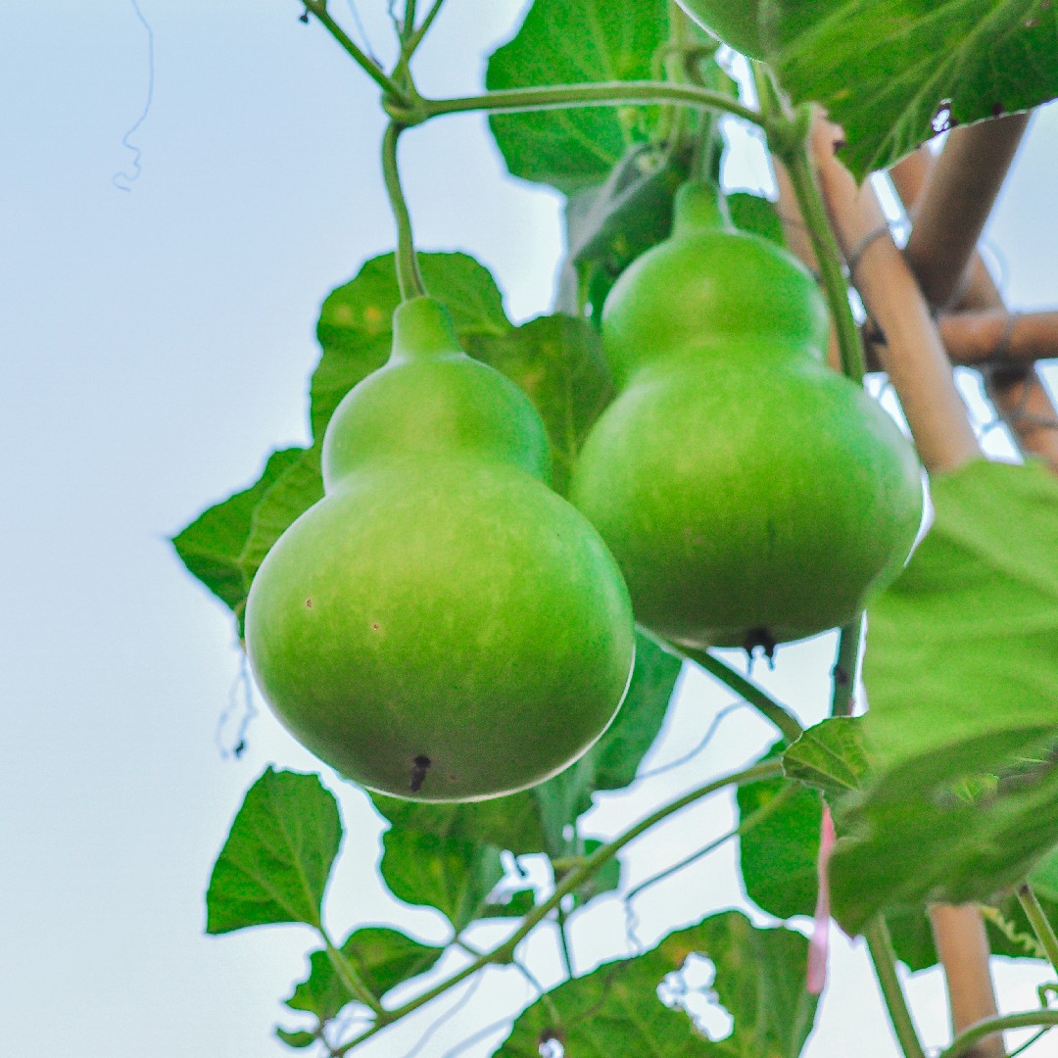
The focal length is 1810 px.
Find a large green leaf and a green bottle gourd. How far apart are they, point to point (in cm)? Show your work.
Large green leaf: at (364, 349), depth ≈ 77.6 cm
Green bottle gourd: at (440, 590), depth ≈ 53.8 cm
Offset in the image plane ≈ 10.5 cm
Depth offset = 77.6 - 53.8 = 23.8 cm
Straight-line distance = √(offset in the image plane² + depth offset²) = √(10.5² + 23.8²) = 26.0 cm
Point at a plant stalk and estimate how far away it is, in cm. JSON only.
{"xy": [569, 887], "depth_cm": 72.8}
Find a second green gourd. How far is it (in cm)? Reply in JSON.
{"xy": [740, 447], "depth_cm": 59.2}
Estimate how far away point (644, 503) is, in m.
0.601
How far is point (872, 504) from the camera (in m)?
0.596
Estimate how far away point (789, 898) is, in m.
0.839
